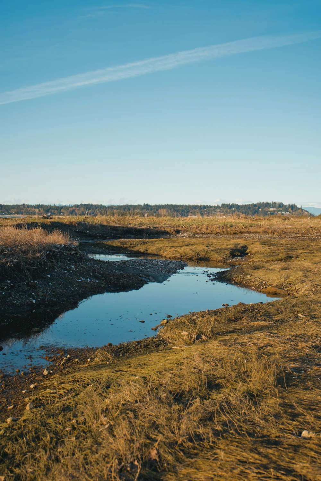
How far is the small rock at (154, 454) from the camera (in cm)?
323.6
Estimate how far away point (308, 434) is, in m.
3.381
